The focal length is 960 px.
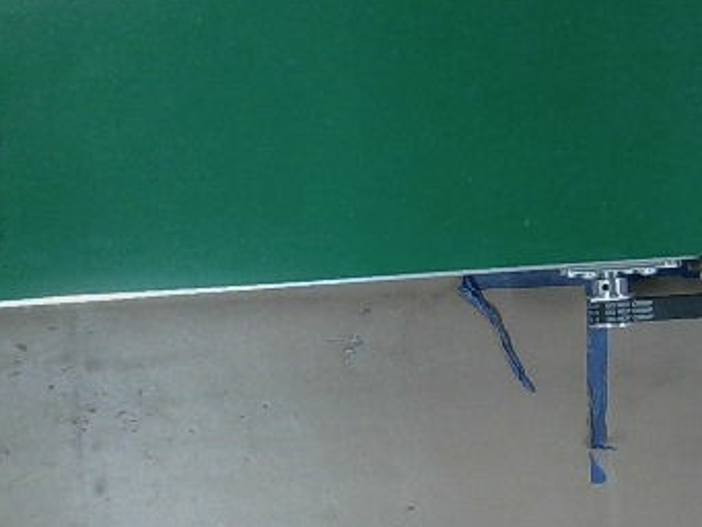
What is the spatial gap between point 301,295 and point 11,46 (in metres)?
0.160

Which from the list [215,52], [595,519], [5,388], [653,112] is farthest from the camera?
[5,388]

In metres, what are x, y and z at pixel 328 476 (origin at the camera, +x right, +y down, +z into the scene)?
(-0.011, 0.103, 0.463)

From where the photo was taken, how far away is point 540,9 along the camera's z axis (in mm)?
386

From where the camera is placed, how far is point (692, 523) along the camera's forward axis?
0.439 m

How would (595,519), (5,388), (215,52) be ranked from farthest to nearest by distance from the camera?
1. (5,388)
2. (595,519)
3. (215,52)

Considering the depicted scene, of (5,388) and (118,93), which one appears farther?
(5,388)

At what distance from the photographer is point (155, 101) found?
0.406 m

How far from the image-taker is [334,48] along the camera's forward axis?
1.302 ft

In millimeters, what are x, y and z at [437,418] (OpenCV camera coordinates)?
(41, 75, 456)

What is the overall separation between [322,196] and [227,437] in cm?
14.3

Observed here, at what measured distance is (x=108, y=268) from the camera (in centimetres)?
40.5

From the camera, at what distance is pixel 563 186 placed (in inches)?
15.03

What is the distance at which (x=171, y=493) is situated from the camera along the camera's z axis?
0.473m

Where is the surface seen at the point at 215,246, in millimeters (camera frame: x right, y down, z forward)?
(-54, -7, 400)

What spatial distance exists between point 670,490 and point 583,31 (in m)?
0.218

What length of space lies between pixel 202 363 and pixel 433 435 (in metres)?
0.116

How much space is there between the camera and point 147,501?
18.68 inches

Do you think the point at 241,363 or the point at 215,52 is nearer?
the point at 215,52

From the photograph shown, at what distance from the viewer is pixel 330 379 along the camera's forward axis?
1.522 ft

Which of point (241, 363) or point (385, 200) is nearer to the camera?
point (385, 200)

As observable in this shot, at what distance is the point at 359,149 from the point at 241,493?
0.183 m

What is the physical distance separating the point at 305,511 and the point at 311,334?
0.283ft
